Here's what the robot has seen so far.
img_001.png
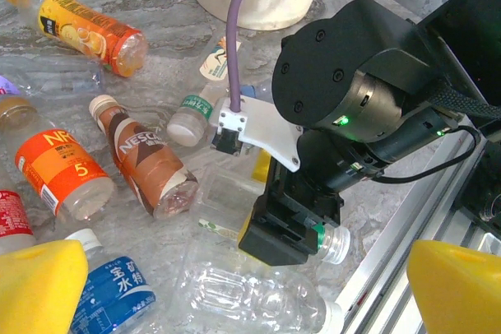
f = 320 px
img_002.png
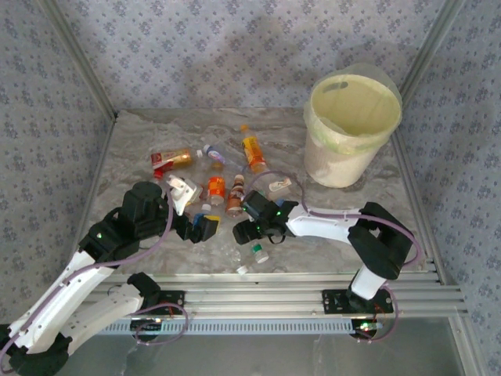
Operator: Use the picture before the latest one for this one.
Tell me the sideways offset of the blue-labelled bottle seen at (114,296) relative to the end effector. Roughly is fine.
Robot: left by 10 cm
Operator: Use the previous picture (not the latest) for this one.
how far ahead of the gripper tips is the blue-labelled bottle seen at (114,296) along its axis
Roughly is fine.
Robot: ~10 cm
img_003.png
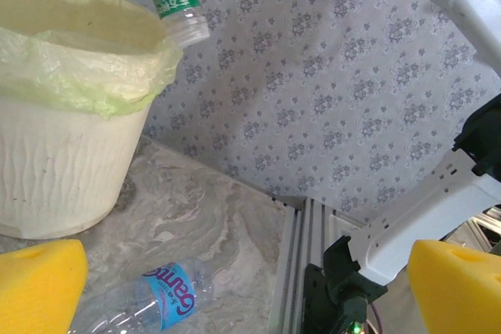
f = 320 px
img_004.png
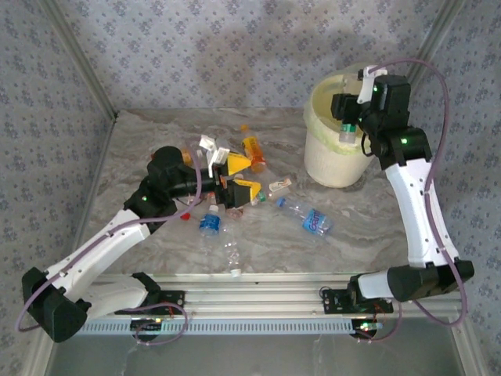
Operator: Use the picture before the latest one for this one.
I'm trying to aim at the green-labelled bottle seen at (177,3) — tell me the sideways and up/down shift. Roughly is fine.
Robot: left by 6 cm; up by 6 cm
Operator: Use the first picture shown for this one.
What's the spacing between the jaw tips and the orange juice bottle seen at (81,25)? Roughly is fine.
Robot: ~40 cm
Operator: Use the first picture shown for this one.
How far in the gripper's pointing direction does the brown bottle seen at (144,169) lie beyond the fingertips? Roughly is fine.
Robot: ~19 cm
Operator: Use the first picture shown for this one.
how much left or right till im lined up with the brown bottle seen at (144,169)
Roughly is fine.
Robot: left by 10 cm
